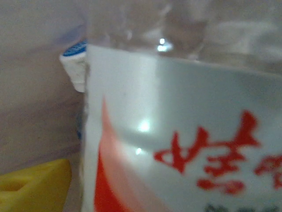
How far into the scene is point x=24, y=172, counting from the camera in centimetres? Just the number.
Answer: 7.6
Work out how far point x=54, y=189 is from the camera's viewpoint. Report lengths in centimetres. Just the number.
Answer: 7.8
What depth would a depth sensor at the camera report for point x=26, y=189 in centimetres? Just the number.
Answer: 6.2
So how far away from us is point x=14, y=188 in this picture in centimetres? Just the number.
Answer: 7.3
